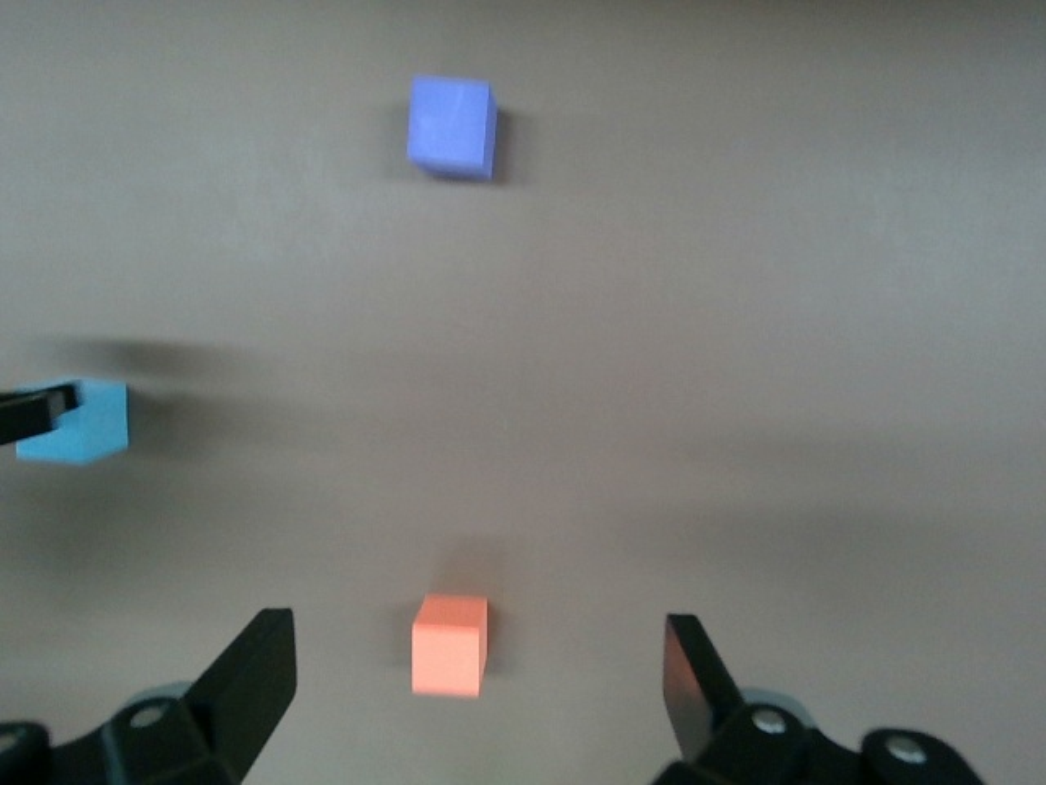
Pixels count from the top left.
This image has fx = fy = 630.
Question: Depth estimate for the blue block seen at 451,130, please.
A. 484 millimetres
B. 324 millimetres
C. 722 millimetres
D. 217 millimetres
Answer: A.

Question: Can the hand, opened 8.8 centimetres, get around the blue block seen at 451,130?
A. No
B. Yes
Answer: B.

